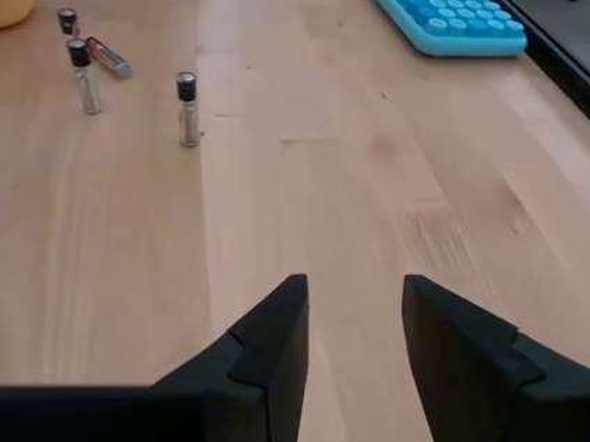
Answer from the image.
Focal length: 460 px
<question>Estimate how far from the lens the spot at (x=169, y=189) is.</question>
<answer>~24.3 centimeters.</answer>
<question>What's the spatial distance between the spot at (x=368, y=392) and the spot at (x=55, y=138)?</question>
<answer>~21.3 centimeters.</answer>
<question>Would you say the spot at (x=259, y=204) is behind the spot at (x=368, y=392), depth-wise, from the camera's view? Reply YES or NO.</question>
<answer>YES.</answer>
